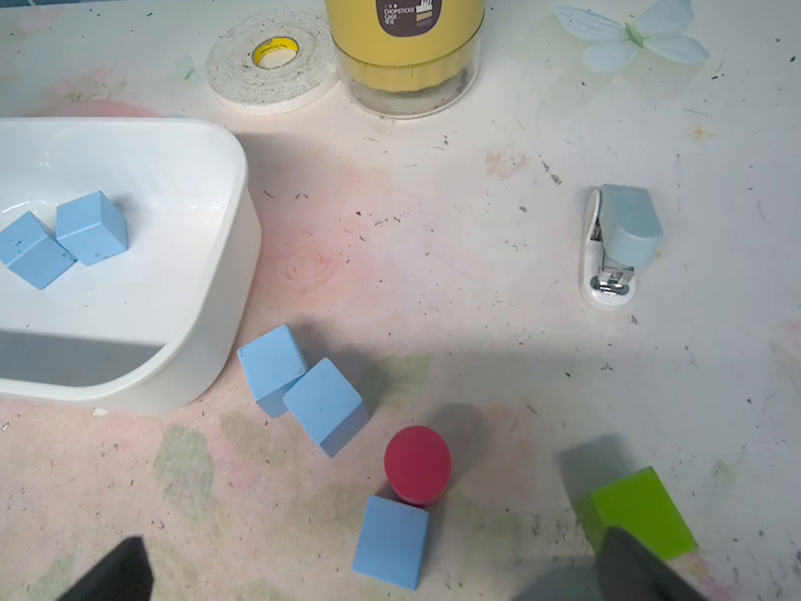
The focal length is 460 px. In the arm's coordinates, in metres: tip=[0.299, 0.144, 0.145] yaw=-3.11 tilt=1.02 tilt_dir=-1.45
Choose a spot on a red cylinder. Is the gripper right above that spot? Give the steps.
Red cylinder: pixel (415, 465)
Spot straight below the gripper: (407, 573)
Error right in the image ≈ 0.006 m
Error up in the image ≈ 0.038 m
Image right, in the arm's axes = (cos(yaw), sin(yaw)) = (cos(-3.11), sin(-3.11)) = (-1.000, -0.032)
Image up, in the arm's axes = (-sin(yaw), cos(yaw)) = (0.032, -1.000)
Move = error right * image right + error up * image up = 0.006 * (-1.000, -0.032) + 0.038 * (0.032, -1.000) = (-0.005, -0.038) m
New position = tip + move = (0.299, 0.144) + (-0.005, -0.038) = (0.294, 0.106) m
Distance to move = sqrt((-0.005)^2 + (-0.038)^2) = 0.038 m
Lined up (within 0.02 m)? 0.038 >= 0.02, so no
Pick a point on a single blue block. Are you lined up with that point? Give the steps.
Single blue block: pixel (391, 544)
Spot straight below the gripper: (407, 573)
Error right in the image ≈ -0.007 m
Error up in the image ≈ 0.010 m
Image right, in the arm's axes = (cos(yaw), sin(yaw)) = (cos(-3.11), sin(-3.11)) = (-1.000, -0.032)
Image up, in the arm's axes = (-sin(yaw), cos(yaw)) = (0.032, -1.000)
Move = error right * image right + error up * image up = -0.007 * (-1.000, -0.032) + 0.010 * (0.032, -1.000) = (0.007, -0.010) m
New position = tip + move = (0.299, 0.144) + (0.007, -0.010) = (0.306, 0.134) m
Distance to move = sqrt(0.007^2 + (-0.010)^2) = 0.012 m
Lined up (within 0.02 m)? 0.012 < 0.02, so yes
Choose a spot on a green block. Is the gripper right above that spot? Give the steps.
Green block: pixel (641, 513)
Spot straight below the gripper: (407, 573)
Error right in the image ≈ 0.096 m
Error up in the image ≈ 0.019 m
Image right, in the arm's axes = (cos(yaw), sin(yaw)) = (cos(-3.11), sin(-3.11)) = (-1.000, -0.032)
Image up, in the arm's axes = (-sin(yaw), cos(yaw)) = (0.032, -1.000)
Move = error right * image right + error up * image up = 0.096 * (-1.000, -0.032) + 0.019 * (0.032, -1.000) = (-0.095, -0.022) m
New position = tip + move = (0.299, 0.144) + (-0.095, -0.022) = (0.204, 0.122) m
Distance to move = sqrt((-0.095)^2 + (-0.022)^2) = 0.098 m
Lined up (within 0.02 m)? 0.098 >= 0.02, so no
